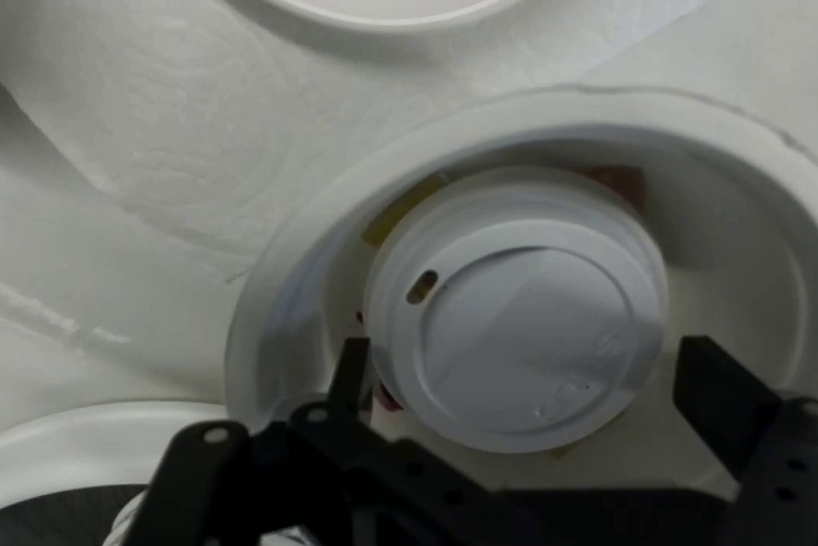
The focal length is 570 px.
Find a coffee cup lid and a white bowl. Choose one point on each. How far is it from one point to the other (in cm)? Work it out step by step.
Coffee cup lid: pixel (516, 327), depth ≈ 15.7 cm
White bowl: pixel (601, 106), depth ≈ 10.3 cm
Offset across the image ≈ 4.5 cm
Depth offset = 15.7 - 10.3 = 5.4 cm
Straight-line distance = √(offset across the image² + depth offset²) = √(4.5² + 5.4²) = 7.0 cm
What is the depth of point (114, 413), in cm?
18.9
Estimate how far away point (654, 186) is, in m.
0.153
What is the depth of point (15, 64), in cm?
13.1
